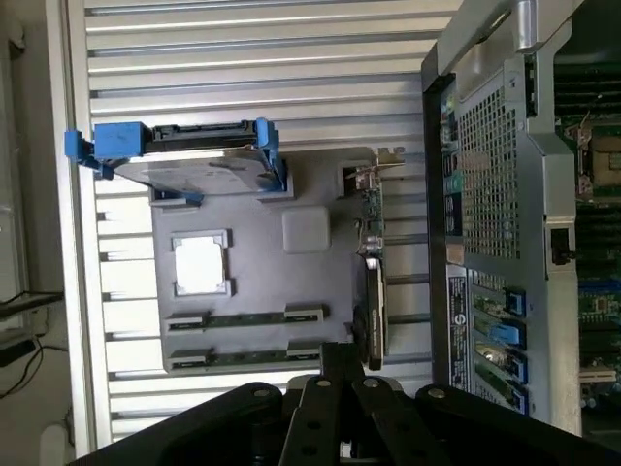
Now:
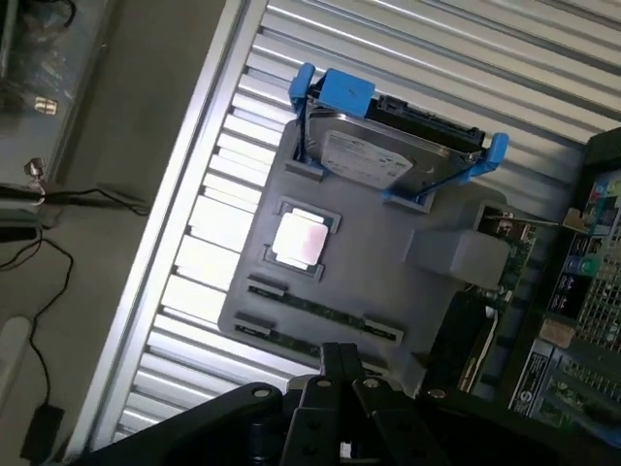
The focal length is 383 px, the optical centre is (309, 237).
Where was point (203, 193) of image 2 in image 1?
[105, 259]
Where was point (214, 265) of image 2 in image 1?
[140, 317]
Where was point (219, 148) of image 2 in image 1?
[102, 213]
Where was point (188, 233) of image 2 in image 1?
[108, 299]
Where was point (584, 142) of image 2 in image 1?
[418, 70]
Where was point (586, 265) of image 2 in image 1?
[455, 182]
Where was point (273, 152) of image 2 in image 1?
[147, 198]
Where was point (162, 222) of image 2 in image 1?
[80, 300]
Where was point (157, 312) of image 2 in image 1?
[109, 380]
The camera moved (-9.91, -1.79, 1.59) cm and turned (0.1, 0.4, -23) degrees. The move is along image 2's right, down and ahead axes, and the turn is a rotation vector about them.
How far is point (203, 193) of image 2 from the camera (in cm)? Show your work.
Same point in image 1: (105, 259)
Lens distortion: small
Without the rotation = (105, 259) rotated by (-0.1, -0.4, 23) degrees = (109, 177)
Parallax in x = 109 − 203 = -94 px
Pixels from centre = 109 − 309 = -200 px
Depth = (focal length × move right − pixels from centre × move ahead) ÷ parallax = (383 × (-9.91) − (-200) × 1.59) ÷ (-94) = (-3795.53 − (-318)) ÷ (-94) = -3477.53 ÷ (-94) = 37.0 cm
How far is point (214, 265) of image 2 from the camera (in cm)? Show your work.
Same point in image 1: (140, 317)
Lens distortion: small
Without the rotation = (140, 317) rotated by (-0.1, -0.4, 23) degrees = (119, 245)
Parallax in x = 119 − 214 = -95 px
Pixels from centre = 119 − 309 = -190 px
Depth = (focal length × move right − pixels from centre × move ahead) ÷ parallax = (383 × (-9.91) − (-190) × 1.59) ÷ (-95) = (-3795.53 − (-302.1)) ÷ (-95) = -3493.43 ÷ (-95) = 36.8 cm
